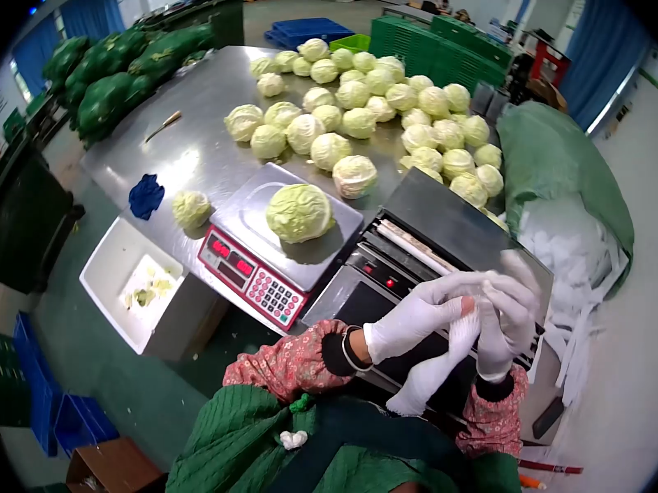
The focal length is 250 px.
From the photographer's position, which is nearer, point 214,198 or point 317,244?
point 317,244

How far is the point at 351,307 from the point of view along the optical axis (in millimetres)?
486

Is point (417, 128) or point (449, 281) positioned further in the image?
point (417, 128)

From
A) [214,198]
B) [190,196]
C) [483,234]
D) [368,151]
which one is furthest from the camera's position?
[368,151]

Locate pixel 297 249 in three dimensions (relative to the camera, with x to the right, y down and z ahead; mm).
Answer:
(-65, 5, 516)

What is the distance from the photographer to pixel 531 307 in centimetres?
18.2

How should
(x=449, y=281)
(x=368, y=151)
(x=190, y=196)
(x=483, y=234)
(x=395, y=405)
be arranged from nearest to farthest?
1. (x=449, y=281)
2. (x=395, y=405)
3. (x=483, y=234)
4. (x=190, y=196)
5. (x=368, y=151)

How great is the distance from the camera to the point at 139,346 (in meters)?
0.640

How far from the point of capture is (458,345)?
0.228 m

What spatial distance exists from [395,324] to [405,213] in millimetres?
302

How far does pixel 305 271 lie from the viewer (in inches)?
19.76

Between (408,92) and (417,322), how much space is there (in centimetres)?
81.7

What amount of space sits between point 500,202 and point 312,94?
2.595ft

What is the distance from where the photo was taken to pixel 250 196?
581 millimetres

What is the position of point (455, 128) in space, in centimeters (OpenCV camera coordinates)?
(44.0, -42.0, 73.3)

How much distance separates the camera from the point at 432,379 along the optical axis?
0.792 ft

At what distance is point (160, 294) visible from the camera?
99.7 centimetres

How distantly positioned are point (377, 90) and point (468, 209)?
55.8cm

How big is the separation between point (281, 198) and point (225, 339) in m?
1.111

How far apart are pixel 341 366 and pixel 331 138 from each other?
595 mm

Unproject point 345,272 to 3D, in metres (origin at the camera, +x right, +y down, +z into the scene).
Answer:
(0.034, 0.054, 0.512)

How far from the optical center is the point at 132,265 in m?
1.122

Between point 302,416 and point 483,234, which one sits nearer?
point 302,416
